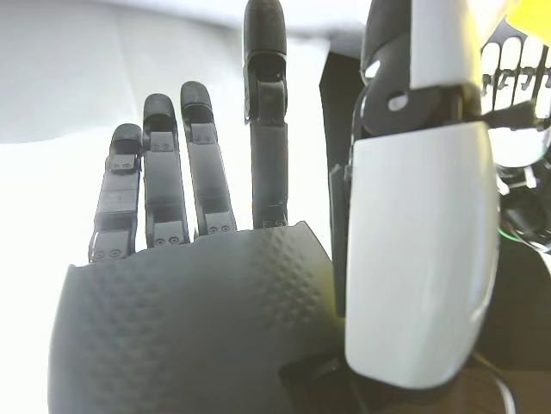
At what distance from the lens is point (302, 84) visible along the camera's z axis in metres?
0.467

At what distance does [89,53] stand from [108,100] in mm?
52

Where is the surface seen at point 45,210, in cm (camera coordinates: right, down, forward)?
(-24.8, -1.3, 28.2)

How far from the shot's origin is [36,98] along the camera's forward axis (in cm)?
26.1

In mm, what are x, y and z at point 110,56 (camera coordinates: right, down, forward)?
(-189, -188, 299)

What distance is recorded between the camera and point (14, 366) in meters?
0.288

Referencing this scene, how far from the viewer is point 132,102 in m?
0.316

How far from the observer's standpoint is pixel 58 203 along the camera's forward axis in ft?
0.947

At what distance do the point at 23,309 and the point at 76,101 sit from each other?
0.234 m

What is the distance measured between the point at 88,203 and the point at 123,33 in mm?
202

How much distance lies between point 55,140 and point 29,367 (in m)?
0.261

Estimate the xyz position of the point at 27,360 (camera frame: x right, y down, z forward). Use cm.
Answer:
(-28.7, 15.9, 29.4)

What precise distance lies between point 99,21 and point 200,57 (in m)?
0.119

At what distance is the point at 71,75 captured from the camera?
0.277m

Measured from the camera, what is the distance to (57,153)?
0.279m

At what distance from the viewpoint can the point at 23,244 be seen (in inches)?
10.85

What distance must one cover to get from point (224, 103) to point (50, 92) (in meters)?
0.202

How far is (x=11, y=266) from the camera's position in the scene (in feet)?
0.893
